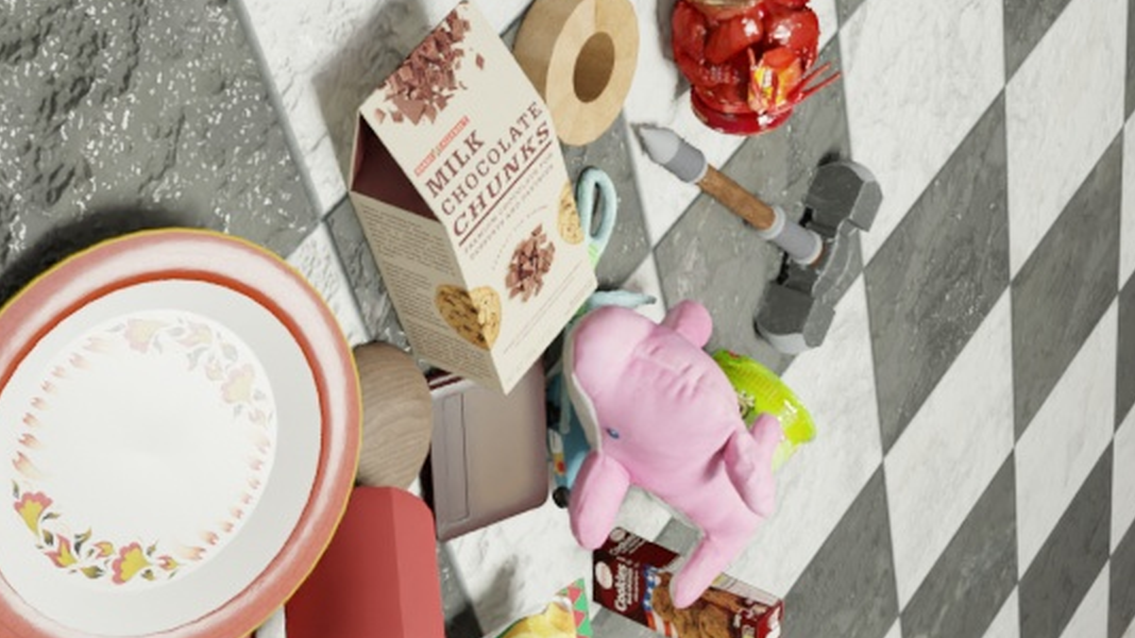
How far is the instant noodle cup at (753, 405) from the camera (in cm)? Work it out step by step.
Opposite edges: (724, 349), (760, 515)
True size ≈ 12.4 cm
Apparent size = √((760 − 724)² + (515 − 349)²) = 170 px
Focal length ≈ 1950 px
Distance from the camera = focal length × true size / apparent size = 1950 × 12.4 / 170 = 142.2 cm
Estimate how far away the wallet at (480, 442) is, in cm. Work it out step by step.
Opposite edges: (452, 373), (452, 540)
True size ≈ 10.4 cm
Apparent size = 540 − 373 = 167 px
Distance from the camera = focal length × true size / apparent size = 1950 × 10.4 / 167 = 121.4 cm
